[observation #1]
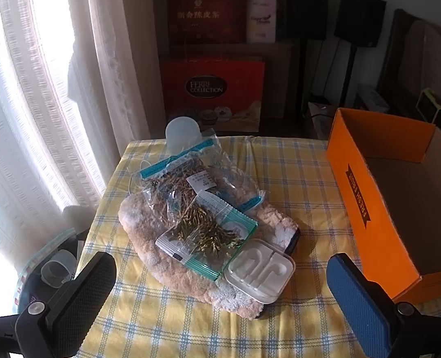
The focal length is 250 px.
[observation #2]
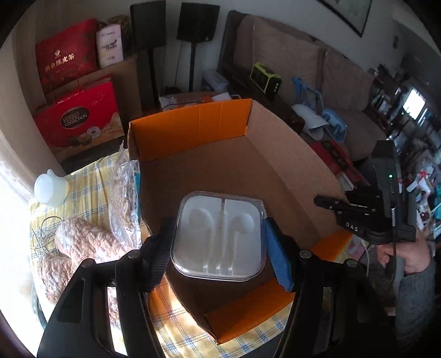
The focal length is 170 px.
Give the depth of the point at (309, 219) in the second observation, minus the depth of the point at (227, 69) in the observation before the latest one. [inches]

-14.7 inches

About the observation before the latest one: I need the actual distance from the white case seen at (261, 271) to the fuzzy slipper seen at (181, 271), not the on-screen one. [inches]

3.2 inches

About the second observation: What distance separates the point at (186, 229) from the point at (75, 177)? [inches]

12.1 inches

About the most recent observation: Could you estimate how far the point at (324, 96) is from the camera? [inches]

41.2 inches

